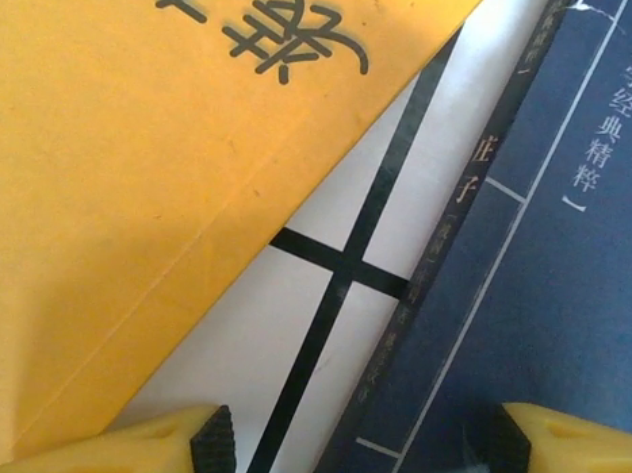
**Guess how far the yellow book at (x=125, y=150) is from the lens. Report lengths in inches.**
The depth is 3.1 inches.

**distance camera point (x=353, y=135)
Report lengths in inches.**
It's about 3.2 inches away.

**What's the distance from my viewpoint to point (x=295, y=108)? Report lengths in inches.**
It's roughly 3.2 inches from the lens.

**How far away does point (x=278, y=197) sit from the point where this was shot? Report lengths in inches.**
Looks like 3.2 inches.

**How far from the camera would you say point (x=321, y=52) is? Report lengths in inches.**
Depth: 3.2 inches.

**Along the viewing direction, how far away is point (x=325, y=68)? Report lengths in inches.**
About 3.2 inches from the camera.

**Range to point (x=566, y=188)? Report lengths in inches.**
Approximately 3.7 inches.

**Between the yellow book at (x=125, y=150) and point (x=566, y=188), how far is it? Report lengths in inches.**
That's roughly 2.9 inches.

